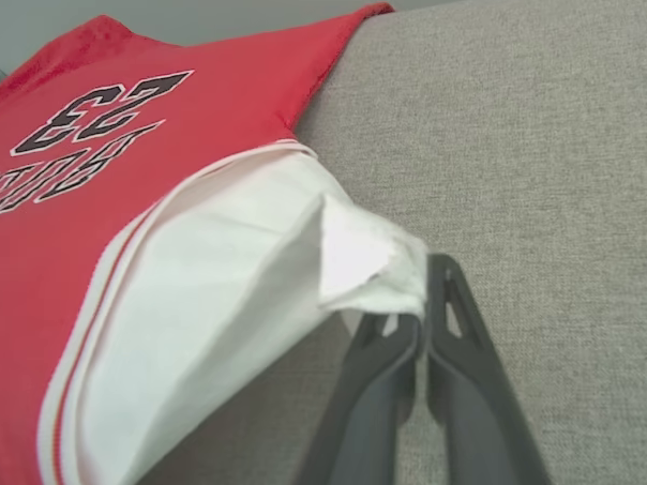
Note to self: check how much farther the surface at (395,138) is from the camera than the surface at (615,470). Report lengths in inches.
Answer:
4.2
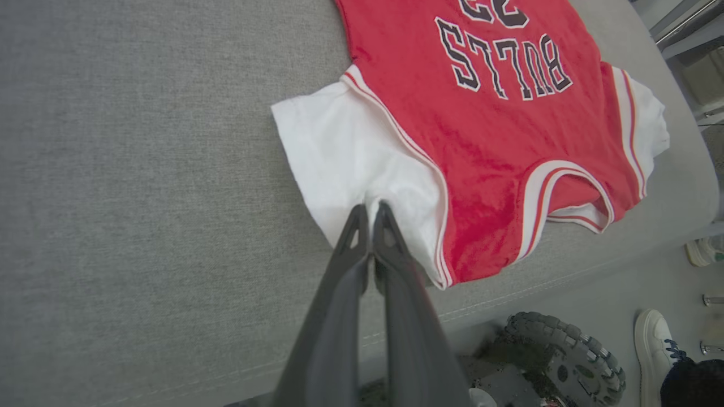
Note to self: check how much farther the knobbly wheel at pixel (565,351) is from the camera than the surface at (58,359). Report lengths in inches.
Answer:
12.3
